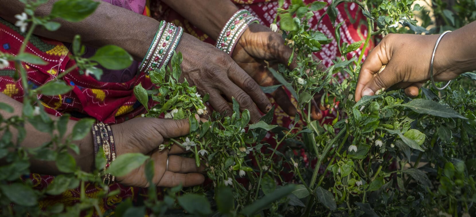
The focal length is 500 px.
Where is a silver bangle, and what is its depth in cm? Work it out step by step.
Location: (432, 63)
Endpoints: (436, 88), (441, 33)
Span in the image = sqrt((441 - 436)**2 + (88 - 33)**2) = 55 px
Real span ~ 5.9 cm
Distance from the camera = focal length * real span / span in the image = 500 * 5.9 / 55 = 53.6 cm
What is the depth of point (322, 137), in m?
0.543
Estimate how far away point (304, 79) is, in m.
0.536
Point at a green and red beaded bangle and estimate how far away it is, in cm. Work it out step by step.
Location: (162, 47)
Endpoints: (145, 72), (176, 26)
Span in the image = sqrt((176 - 145)**2 + (72 - 26)**2) = 55 px
Real span ~ 6.7 cm
Distance from the camera = focal length * real span / span in the image = 500 * 6.7 / 55 = 60.9 cm
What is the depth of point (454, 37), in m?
0.528
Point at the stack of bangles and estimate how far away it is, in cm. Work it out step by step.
Location: (106, 146)
Endpoints: (100, 122), (111, 182)
Span in the image = sqrt((111 - 100)**2 + (182 - 122)**2) = 61 px
Real span ~ 6.2 cm
Distance from the camera = focal length * real span / span in the image = 500 * 6.2 / 61 = 50.8 cm
